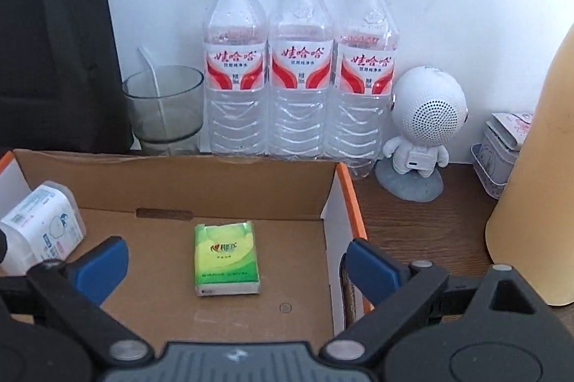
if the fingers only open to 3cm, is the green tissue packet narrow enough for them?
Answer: no
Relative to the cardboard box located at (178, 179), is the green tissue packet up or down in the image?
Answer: down
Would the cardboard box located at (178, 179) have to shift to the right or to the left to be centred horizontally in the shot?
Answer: right
